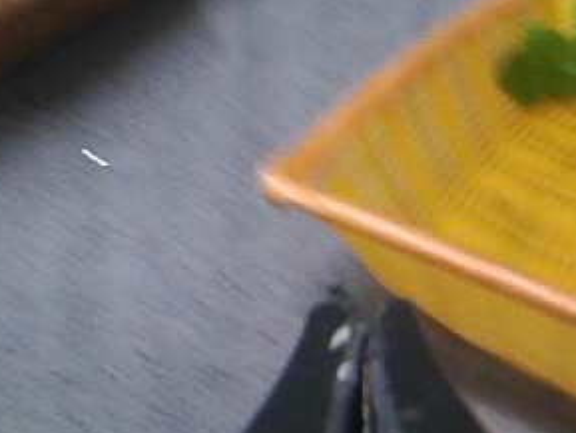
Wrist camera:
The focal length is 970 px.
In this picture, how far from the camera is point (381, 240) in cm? Approx. 31.5 cm.
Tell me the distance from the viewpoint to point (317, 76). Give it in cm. Approx. 54.3 cm.
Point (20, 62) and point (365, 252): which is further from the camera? Point (20, 62).
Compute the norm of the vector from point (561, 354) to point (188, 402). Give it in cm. Approx. 12.5 cm.
